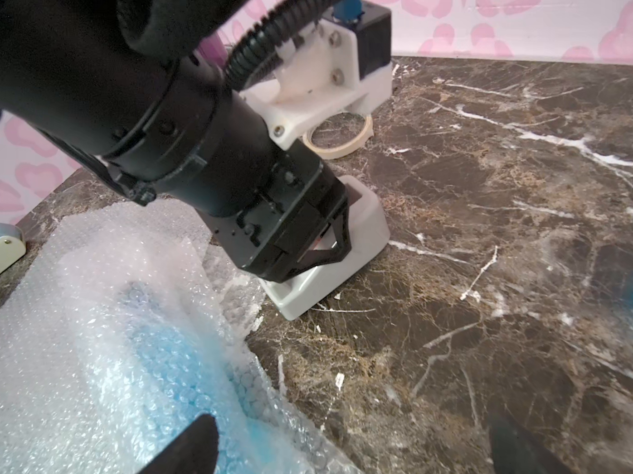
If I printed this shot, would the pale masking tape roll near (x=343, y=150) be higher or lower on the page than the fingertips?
The pale masking tape roll near (x=343, y=150) is higher in the shot.
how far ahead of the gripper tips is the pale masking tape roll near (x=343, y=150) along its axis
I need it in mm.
316 mm from the fingertips.
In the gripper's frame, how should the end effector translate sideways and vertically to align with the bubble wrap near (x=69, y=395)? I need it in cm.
The in-plane displacement from the gripper axis to the bubble wrap near (x=69, y=395) amounts to 28 cm left and 16 cm down.
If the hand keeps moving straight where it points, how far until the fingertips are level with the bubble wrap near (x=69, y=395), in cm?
15 cm or so.
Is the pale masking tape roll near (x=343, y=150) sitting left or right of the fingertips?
That's left.
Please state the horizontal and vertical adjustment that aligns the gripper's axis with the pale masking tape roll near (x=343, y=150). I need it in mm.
It's 12 mm left and 33 mm up in the gripper's frame.
